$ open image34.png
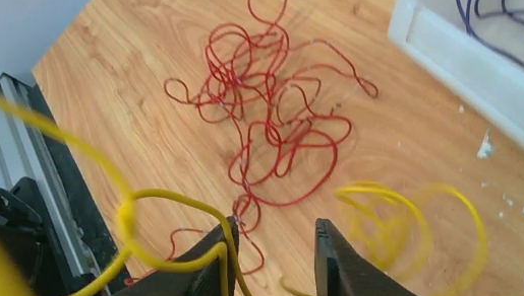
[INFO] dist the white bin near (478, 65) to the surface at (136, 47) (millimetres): 343
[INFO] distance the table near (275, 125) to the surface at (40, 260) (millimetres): 228
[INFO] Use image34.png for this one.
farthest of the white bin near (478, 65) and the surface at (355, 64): surface at (355, 64)
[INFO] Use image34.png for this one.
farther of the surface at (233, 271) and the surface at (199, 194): surface at (199, 194)
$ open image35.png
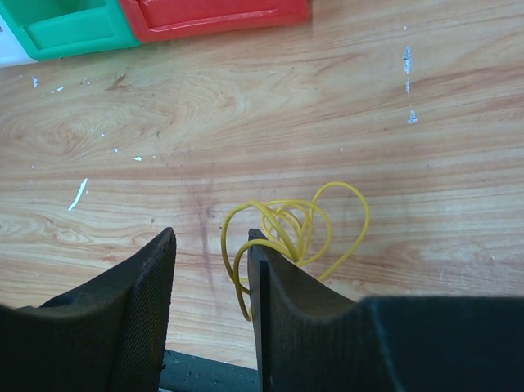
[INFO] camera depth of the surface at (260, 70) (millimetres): 231
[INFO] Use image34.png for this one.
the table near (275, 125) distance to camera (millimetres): 313
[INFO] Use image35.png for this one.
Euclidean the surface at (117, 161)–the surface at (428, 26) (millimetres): 228
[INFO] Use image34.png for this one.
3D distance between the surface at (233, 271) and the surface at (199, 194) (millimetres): 203
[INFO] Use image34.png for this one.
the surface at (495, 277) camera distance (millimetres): 199
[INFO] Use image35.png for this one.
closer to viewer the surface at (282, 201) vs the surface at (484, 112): surface at (484, 112)
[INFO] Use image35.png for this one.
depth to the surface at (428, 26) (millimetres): 195
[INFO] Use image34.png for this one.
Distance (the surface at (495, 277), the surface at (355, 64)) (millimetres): 162
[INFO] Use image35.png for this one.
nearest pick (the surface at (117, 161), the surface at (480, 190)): surface at (480, 190)
